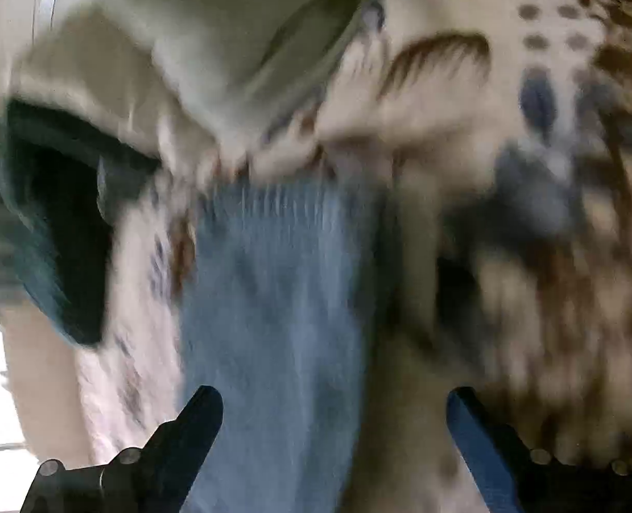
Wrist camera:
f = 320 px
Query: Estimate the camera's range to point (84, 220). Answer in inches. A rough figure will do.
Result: 18 inches
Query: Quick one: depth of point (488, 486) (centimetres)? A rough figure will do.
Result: 5 centimetres
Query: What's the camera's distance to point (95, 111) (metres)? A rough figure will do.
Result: 0.16 metres
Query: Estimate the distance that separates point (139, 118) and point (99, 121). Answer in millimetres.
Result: 37 millimetres
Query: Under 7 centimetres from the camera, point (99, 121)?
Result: no
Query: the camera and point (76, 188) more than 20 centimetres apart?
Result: yes
